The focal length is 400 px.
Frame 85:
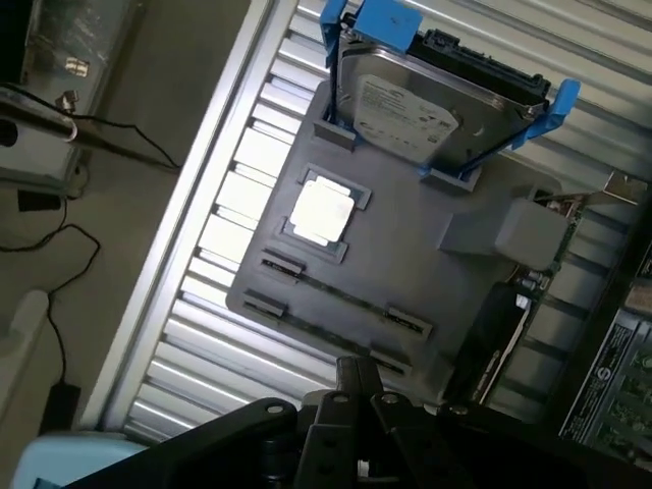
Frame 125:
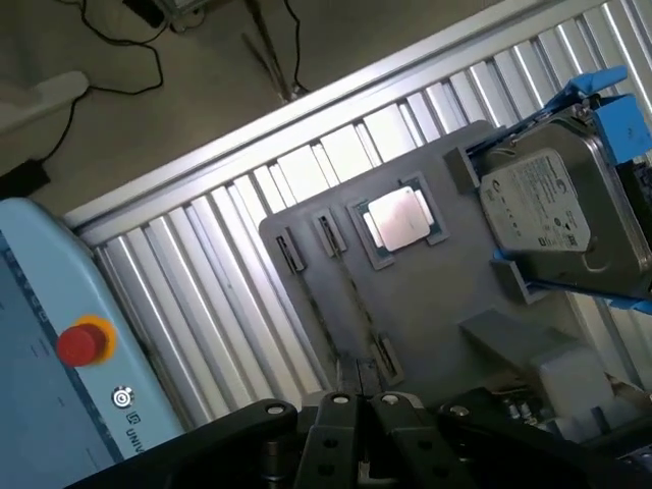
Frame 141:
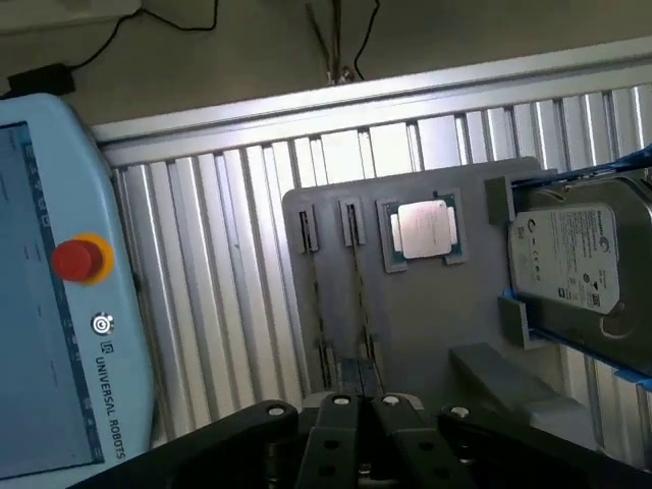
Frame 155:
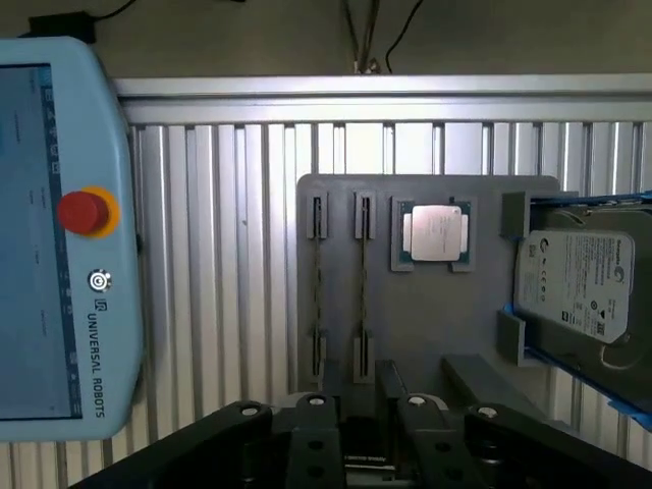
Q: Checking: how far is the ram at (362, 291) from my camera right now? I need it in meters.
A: 0.317 m.
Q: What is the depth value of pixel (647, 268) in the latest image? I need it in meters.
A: 0.187 m.
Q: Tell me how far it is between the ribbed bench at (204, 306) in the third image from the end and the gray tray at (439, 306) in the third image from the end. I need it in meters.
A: 0.197 m.
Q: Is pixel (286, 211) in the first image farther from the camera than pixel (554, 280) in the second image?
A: Yes.
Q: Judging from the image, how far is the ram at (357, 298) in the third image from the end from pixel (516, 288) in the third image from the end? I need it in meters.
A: 0.121 m.
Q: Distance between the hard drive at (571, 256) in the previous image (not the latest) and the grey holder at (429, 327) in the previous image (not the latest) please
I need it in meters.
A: 0.124 m.
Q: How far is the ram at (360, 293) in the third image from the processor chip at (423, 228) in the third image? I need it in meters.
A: 0.071 m.
